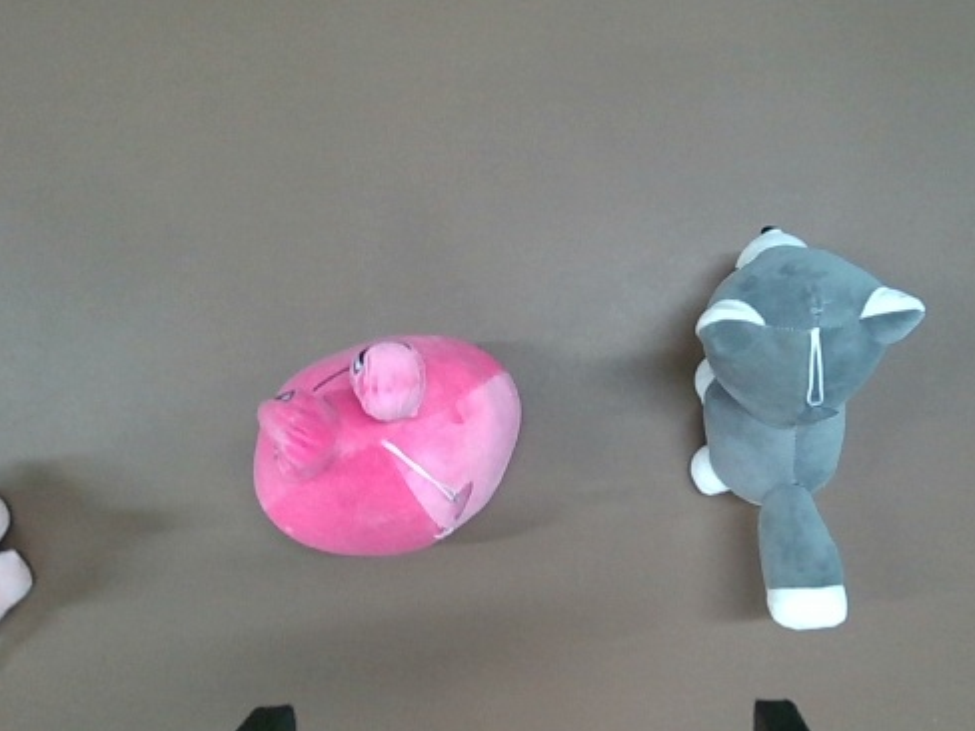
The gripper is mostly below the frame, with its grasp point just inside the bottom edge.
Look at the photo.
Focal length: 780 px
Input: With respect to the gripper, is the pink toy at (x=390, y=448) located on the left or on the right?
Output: Left
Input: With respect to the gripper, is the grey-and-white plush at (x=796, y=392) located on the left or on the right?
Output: Right
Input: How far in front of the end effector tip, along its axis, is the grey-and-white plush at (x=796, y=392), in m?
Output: 0.324 m
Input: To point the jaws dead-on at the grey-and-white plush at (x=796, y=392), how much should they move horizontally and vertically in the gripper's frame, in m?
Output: 0.149 m right, then 0.049 m up
